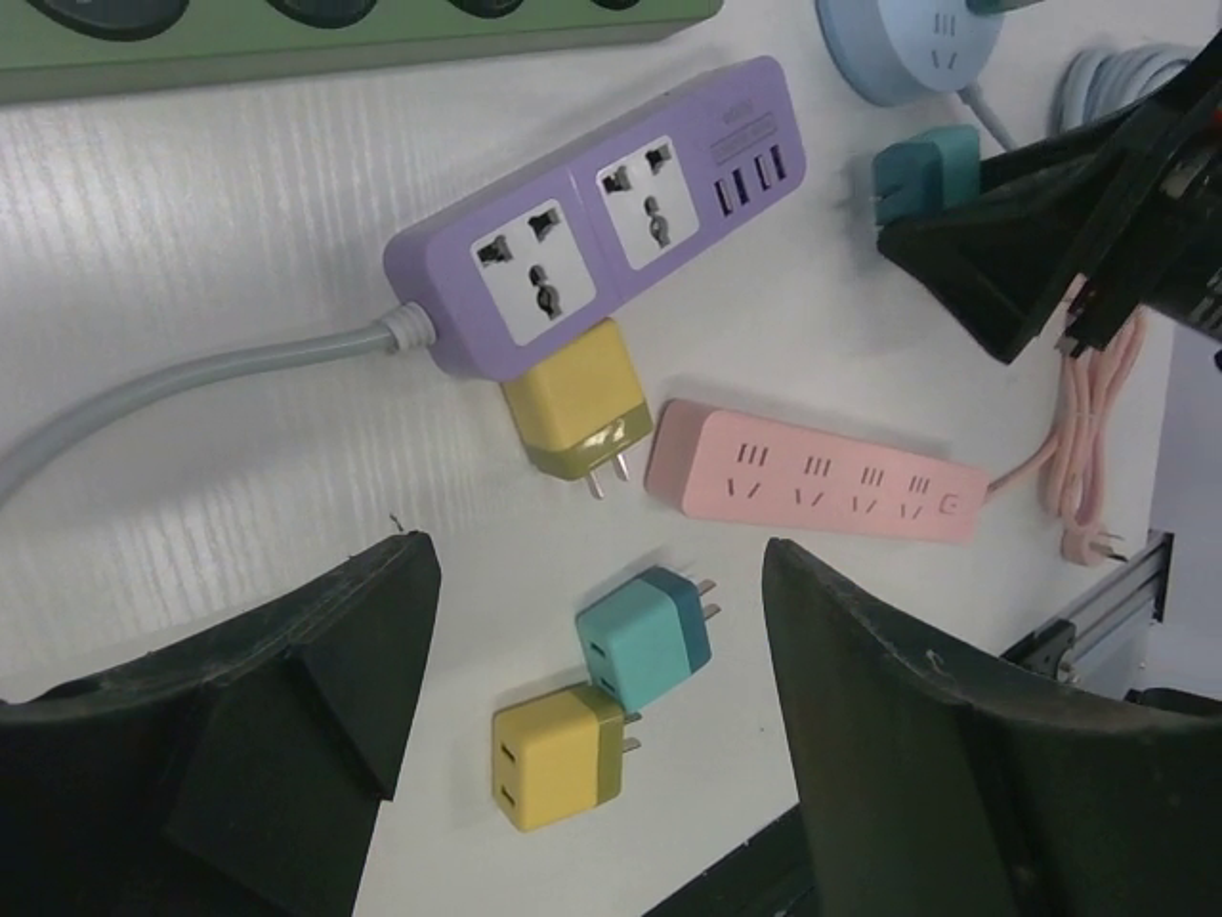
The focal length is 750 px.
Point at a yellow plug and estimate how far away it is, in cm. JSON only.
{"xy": [579, 405], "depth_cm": 24.9}
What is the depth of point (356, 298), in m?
0.224
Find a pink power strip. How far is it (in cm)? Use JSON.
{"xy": [728, 467], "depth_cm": 29.3}
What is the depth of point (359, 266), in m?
0.223
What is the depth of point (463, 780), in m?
0.280
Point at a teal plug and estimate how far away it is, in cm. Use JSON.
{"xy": [642, 635], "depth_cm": 28.8}
